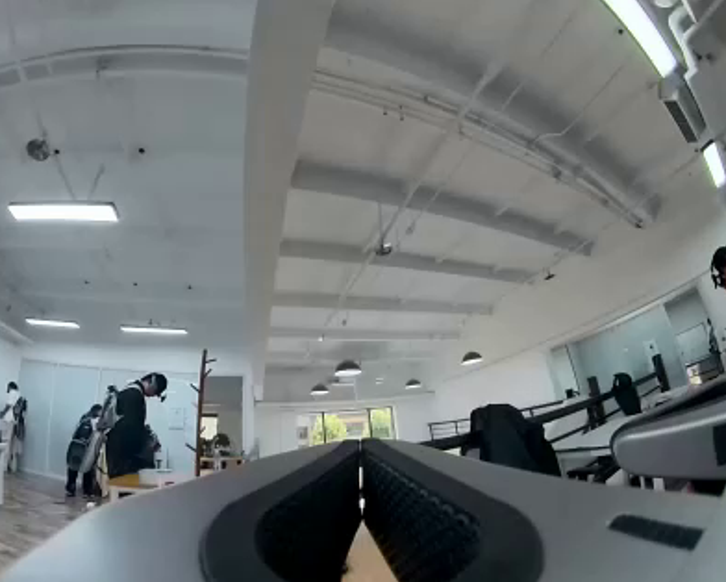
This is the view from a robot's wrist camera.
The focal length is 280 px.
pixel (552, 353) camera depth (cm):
637
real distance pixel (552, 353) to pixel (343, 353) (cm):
546
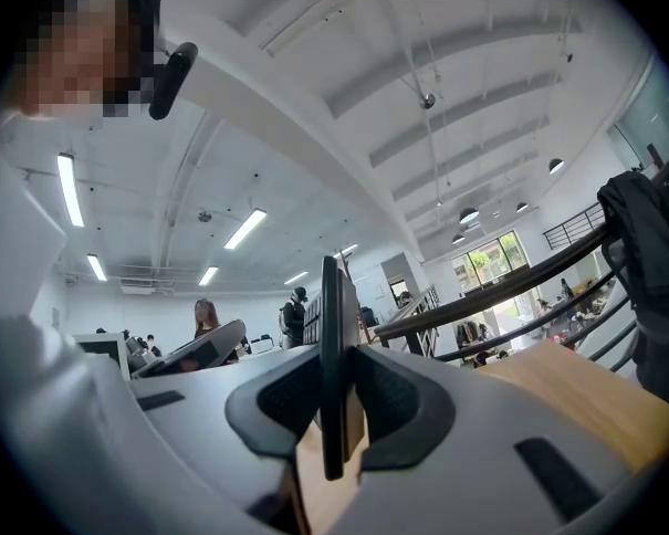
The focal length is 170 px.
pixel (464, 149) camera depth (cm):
322
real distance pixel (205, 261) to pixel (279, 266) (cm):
320
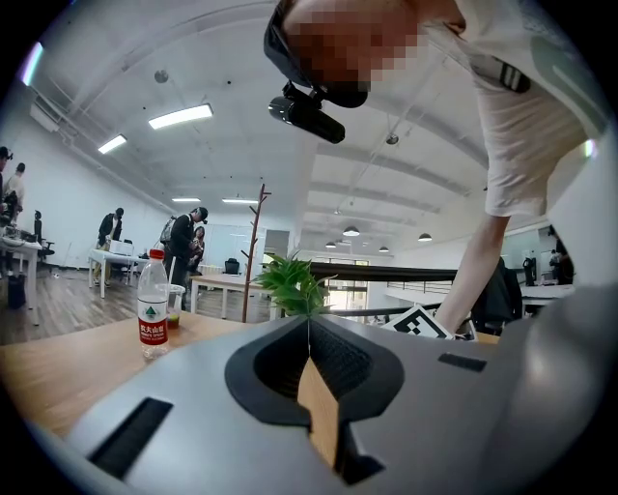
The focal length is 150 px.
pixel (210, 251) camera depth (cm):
559
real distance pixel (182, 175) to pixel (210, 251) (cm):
331
